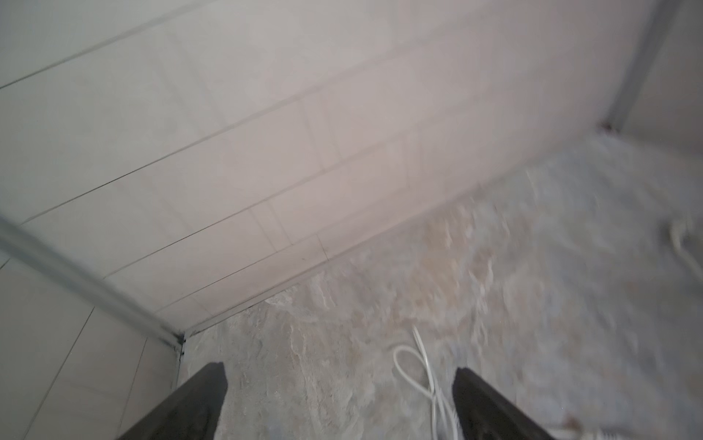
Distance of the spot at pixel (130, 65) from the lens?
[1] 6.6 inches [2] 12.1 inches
2

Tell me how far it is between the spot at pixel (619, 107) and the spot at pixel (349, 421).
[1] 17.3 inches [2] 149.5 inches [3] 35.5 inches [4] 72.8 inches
3

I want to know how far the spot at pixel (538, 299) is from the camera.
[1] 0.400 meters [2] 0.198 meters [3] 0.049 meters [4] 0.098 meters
1

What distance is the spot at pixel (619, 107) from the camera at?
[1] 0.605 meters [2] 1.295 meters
1

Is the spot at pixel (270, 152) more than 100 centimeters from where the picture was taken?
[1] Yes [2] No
2

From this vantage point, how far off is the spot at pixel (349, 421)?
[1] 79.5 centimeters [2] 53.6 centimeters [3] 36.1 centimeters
3

